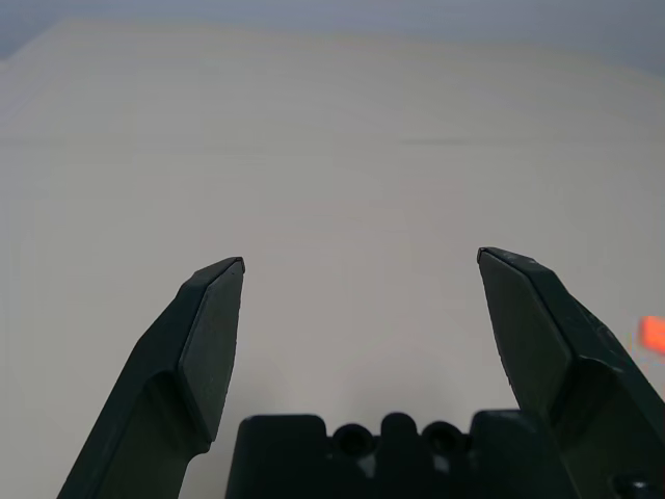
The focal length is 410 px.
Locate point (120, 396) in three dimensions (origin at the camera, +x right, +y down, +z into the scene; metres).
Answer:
(-0.037, 0.025, 0.070)

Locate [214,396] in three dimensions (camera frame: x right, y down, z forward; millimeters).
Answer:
(-27, 32, 92)

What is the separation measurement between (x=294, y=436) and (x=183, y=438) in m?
0.034

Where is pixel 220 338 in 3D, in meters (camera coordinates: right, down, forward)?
(-0.027, 0.021, 0.100)

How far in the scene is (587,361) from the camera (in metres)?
0.076

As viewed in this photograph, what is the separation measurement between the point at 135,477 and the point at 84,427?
132 millimetres

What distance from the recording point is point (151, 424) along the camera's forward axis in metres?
0.074

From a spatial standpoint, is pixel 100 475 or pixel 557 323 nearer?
pixel 100 475

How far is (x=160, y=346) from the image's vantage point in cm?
8.0

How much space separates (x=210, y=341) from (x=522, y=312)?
0.237 feet

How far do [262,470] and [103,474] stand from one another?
2.4 cm

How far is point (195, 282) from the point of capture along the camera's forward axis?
0.099 m

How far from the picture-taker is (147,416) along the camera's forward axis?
7.3cm

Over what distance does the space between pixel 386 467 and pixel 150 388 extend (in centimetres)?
4.3

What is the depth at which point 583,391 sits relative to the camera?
7.8cm

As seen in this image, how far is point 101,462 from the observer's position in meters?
0.062

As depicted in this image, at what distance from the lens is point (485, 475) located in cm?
6.0

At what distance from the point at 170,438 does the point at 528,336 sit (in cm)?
7.9

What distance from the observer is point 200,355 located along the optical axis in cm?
8.6

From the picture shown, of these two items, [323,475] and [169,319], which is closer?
[323,475]

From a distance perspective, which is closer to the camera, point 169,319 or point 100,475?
point 100,475
